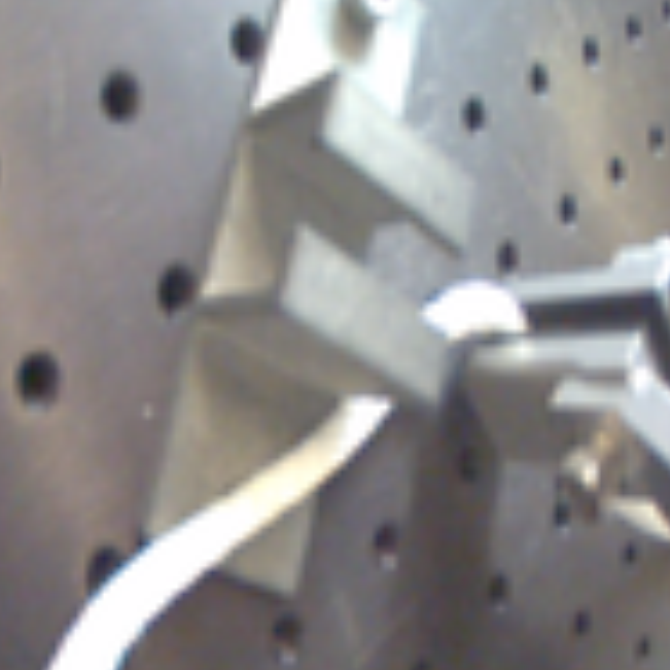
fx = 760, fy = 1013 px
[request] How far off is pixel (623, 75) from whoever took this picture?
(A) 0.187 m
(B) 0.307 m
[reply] (A)
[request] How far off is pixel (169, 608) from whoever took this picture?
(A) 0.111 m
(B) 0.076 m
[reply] (A)
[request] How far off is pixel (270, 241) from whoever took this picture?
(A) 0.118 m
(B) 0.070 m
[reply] (A)
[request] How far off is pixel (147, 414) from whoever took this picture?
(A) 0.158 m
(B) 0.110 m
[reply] (B)
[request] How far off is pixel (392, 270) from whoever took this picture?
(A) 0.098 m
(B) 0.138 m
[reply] (B)
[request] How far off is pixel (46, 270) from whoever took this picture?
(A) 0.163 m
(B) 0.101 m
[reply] (B)
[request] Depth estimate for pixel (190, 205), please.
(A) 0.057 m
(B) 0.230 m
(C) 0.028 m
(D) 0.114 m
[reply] (D)
